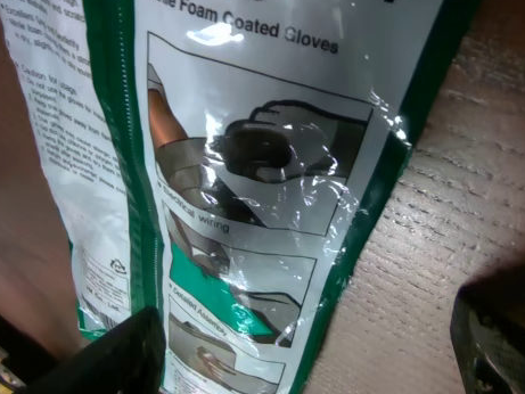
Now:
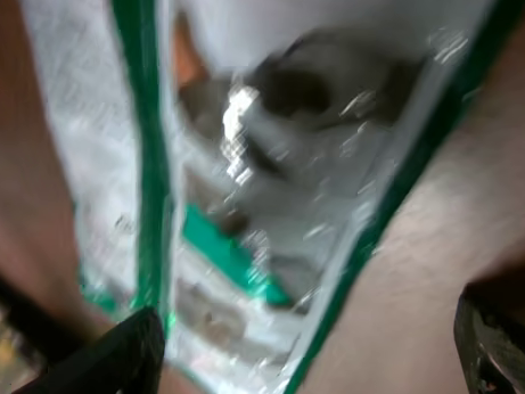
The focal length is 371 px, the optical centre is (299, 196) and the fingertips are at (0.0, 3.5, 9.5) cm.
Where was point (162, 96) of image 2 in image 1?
[145, 153]
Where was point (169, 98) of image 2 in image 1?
[150, 155]
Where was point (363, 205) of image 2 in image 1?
[331, 243]
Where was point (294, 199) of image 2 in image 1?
[267, 242]
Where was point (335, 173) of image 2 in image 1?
[301, 218]
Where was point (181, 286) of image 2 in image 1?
[173, 323]
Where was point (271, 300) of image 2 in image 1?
[256, 333]
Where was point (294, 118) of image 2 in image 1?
[260, 173]
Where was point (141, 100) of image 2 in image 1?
[127, 156]
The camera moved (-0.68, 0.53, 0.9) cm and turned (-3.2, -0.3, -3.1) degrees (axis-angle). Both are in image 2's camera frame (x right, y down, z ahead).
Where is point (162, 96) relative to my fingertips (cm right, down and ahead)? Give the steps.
Match in image 1: (145, 153)
Lens distortion: small
With the camera's turn undone = (145, 153) rotated by (3.2, 0.3, 3.1) degrees = (149, 124)
Shift in y = 124 − 96 = 28 px
Pixels from centre = 124 − 196 = -72 px
Depth = (focal length × move down − pixels from centre × move ahead) ÷ shift = (371 × 0.53 − (-72) × 0.9) ÷ 28 = (196.63 − (-64.8)) ÷ 28 = 261.43 ÷ 28 = 9.3 cm
Right of the camera = (x − centre x) × depth ÷ focal length = (162 − 299) × 9.3 ÷ 371 = -3.4 cm
Down from the camera = (y − centre y) × depth ÷ focal length = (96 − 196) × 9.3 ÷ 371 = -2.5 cm
Offset = (right, down, depth) − fingertips = (-3.4, -2.5, 9.3) − (0.0, 3.5, 9.5) = (-3.4, -6.0, -0.2) cm
Between the fingers? no
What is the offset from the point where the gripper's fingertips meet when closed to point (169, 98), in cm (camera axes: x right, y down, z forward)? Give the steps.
Match in image 1: (150, 155)
Lens distortion: small
With the camera's turn undone = (150, 155) rotated by (3.2, 0.3, 3.1) degrees = (154, 126)
Shift in y = 126 − 98 = 28 px
Pixels from centre = 126 − 196 = -70 px
Depth = (focal length × move down − pixels from centre × move ahead) ÷ shift = (371 × 0.53 − (-70) × 0.9) ÷ 28 = (196.63 − (-63)) ÷ 28 = 259.63 ÷ 28 = 9.3 cm
Right of the camera = (x − centre x) × depth ÷ focal length = (169 − 299) × 9.3 ÷ 371 = -3.3 cm
Down from the camera = (y − centre y) × depth ÷ focal length = (98 − 196) × 9.3 ÷ 371 = -2.5 cm
Offset = (right, down, depth) − fingertips = (-3.3, -2.5, 9.3) − (0.0, 3.5, 9.5) = (-3.3, -6.0, -0.2) cm
Between the fingers? no
